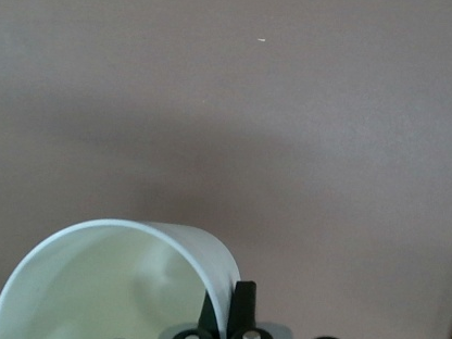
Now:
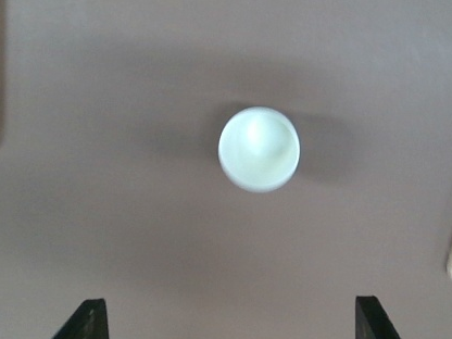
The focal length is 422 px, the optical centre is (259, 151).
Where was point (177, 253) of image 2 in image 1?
out of view
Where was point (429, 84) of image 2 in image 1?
[423, 165]
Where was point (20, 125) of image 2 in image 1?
out of view
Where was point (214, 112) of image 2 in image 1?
[156, 173]
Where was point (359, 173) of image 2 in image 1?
[330, 268]
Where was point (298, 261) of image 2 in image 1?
out of view
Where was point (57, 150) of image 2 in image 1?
out of view
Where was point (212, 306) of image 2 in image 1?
out of view
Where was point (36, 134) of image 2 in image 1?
out of view
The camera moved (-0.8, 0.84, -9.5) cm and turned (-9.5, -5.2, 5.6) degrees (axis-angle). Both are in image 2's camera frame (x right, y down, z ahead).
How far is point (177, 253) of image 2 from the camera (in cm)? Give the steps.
Same point in image 1: out of view, so can't triangulate
Estimated depth ≈ 51.8 cm
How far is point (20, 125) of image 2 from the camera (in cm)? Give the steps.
Same point in image 1: out of view, so can't triangulate
Estimated depth ≈ 51.5 cm
